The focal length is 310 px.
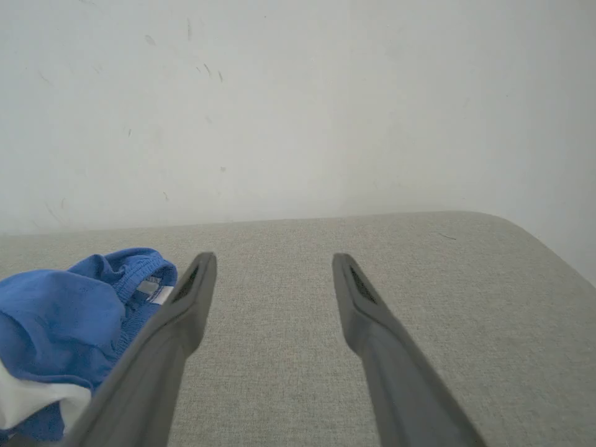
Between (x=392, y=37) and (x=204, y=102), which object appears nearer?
(x=392, y=37)

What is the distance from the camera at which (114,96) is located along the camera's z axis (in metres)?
0.48

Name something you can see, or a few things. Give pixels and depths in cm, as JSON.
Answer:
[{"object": "garment", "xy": [36, 310], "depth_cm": 18.2}]

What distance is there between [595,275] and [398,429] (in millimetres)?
882

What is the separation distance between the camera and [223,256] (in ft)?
1.20

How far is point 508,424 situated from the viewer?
19.7cm

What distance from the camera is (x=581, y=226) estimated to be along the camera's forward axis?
24.13 inches

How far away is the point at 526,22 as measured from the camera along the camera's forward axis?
43.3cm

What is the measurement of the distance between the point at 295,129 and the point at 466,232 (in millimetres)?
298

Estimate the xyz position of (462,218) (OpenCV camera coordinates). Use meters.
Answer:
(0.235, -0.007, 0.454)

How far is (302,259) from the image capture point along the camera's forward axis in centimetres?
35.3

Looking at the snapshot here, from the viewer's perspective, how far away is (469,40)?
445 mm

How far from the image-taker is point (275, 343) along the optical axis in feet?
0.82

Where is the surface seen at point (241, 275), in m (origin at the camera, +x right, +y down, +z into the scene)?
(-0.062, 0.056, 0.328)

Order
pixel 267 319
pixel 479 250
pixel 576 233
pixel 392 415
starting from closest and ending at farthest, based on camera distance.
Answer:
pixel 392 415, pixel 267 319, pixel 479 250, pixel 576 233

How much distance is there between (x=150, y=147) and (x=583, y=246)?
34.14 inches

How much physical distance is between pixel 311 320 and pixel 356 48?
1.287 feet

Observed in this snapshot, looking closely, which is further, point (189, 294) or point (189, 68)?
point (189, 68)
